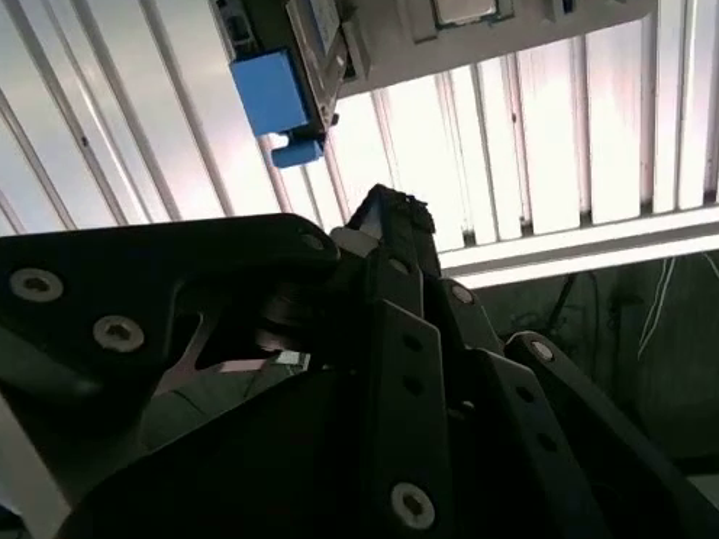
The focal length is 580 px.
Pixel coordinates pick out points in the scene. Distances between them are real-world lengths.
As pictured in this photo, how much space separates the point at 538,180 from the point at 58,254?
1.134ft

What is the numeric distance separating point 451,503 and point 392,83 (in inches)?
12.04

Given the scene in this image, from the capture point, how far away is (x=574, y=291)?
4.620ft

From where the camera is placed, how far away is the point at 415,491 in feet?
0.22

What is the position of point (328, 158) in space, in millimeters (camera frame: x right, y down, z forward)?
(-20, -73, 378)

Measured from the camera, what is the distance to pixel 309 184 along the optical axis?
0.39 meters

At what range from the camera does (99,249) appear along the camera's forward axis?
83 millimetres

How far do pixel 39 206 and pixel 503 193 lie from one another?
327 mm

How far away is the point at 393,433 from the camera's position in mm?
73

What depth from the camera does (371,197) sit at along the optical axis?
0.532ft

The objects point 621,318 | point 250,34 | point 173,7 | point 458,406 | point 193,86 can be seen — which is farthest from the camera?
point 621,318

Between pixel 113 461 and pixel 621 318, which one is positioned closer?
pixel 113 461

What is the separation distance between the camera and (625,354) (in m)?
1.50

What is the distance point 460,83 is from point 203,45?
0.16 m

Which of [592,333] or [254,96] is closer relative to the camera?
[254,96]

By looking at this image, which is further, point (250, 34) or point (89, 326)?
point (250, 34)

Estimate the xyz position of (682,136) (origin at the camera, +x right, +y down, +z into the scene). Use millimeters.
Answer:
(204, -84, 360)

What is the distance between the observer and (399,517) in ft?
0.21

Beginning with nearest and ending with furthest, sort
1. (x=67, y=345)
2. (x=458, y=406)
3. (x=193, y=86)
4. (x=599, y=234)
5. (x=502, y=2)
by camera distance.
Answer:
(x=67, y=345), (x=458, y=406), (x=502, y=2), (x=193, y=86), (x=599, y=234)

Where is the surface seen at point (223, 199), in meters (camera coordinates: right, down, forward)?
(-0.094, -0.049, 0.400)

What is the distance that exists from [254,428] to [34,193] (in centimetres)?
40.1

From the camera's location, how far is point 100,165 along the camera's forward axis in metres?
0.39

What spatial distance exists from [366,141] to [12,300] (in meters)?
0.32
